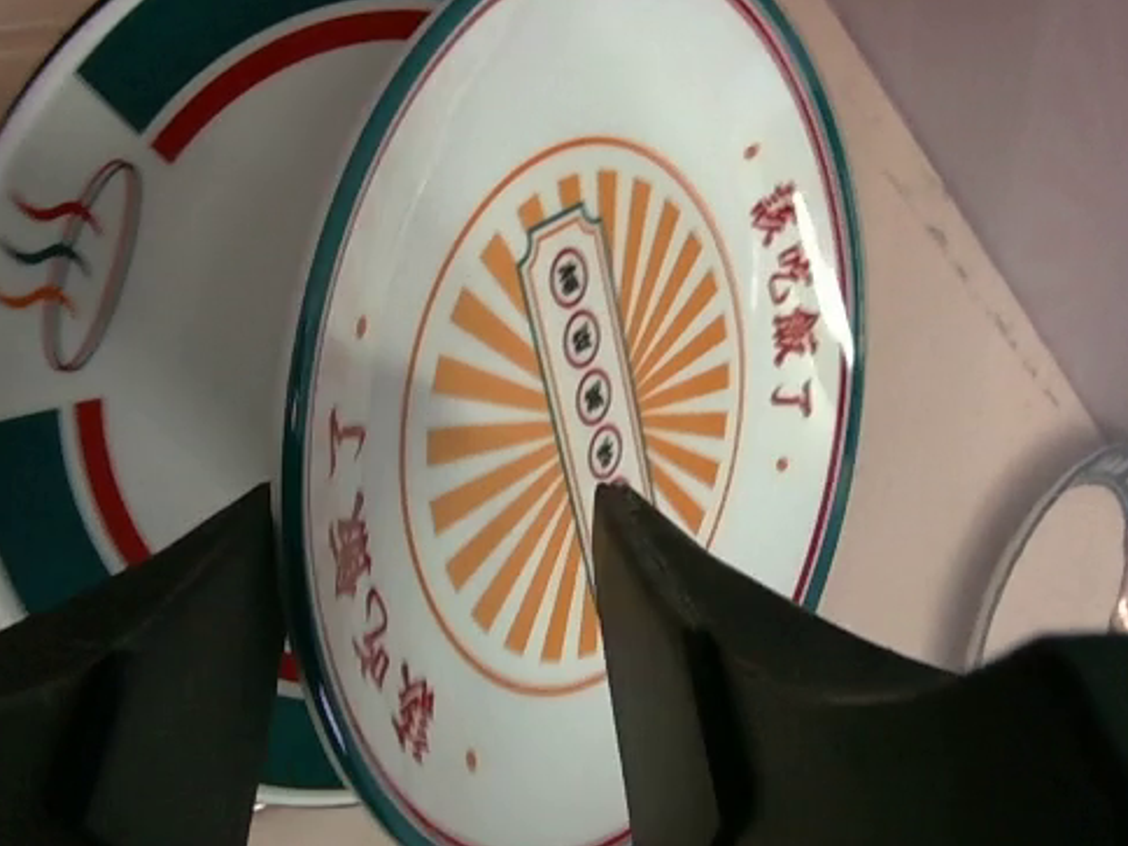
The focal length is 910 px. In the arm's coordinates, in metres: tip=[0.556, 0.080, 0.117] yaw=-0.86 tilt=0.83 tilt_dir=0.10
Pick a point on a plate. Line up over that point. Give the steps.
Plate: at (138, 227)
Where the gripper would land: (436, 497)
Offset right in the image ~ -0.031 m
Offset up in the image ~ 0.042 m
Image right, in the arm's axes = (cos(yaw), sin(yaw)) = (cos(-0.86), sin(-0.86)) = (0.652, -0.758)
Image up, in the arm's axes = (-sin(yaw), cos(yaw)) = (0.758, 0.652)
Move = offset right * image right + offset up * image up = -0.031 * (0.652, -0.758) + 0.042 * (0.758, 0.652) = (0.012, 0.051) m
New position = tip + move = (0.556, 0.080) + (0.012, 0.051) = (0.568, 0.131) m
Distance to move = sqrt(0.012**2 + 0.051**2) = 0.052 m
Already lined up (within 0.02 m)? 0.052 >= 0.02, so no
